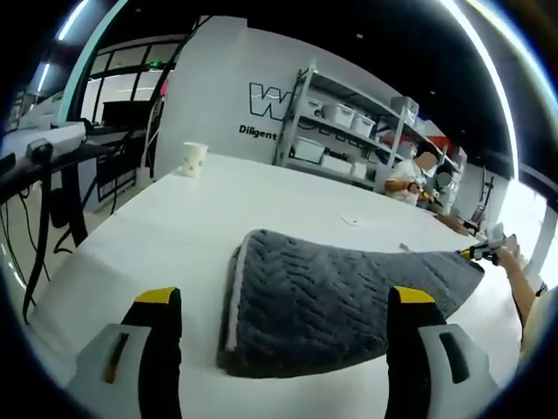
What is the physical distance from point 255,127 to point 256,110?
24.1 cm

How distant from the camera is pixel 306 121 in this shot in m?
2.471

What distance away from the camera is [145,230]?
192 millimetres

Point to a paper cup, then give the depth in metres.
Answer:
(193, 158), 0.413 metres

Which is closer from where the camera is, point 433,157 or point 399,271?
point 399,271

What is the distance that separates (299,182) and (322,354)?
64.9 cm

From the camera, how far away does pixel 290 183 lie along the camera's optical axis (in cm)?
65.1

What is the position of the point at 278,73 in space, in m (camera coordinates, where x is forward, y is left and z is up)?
(2.105, 0.058, 1.894)

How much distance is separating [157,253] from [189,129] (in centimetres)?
252.2

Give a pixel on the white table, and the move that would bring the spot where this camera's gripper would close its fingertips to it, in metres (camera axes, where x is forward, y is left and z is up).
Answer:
(157, 227), offset (0.084, 0.167, 0.025)

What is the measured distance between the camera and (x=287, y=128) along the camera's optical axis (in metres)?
2.360

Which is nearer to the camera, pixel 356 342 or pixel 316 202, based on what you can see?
pixel 356 342

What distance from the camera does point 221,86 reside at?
6.591 feet

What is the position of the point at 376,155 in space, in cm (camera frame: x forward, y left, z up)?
(288.6, -165.5, 93.1)

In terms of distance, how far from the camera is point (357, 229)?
1.323 feet

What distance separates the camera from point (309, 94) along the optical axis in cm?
227.9

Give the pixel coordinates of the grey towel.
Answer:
(331,297)

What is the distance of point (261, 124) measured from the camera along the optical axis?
236.9 centimetres

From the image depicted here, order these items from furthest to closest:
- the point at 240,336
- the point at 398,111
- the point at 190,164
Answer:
the point at 398,111, the point at 190,164, the point at 240,336

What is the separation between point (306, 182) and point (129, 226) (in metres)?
0.659
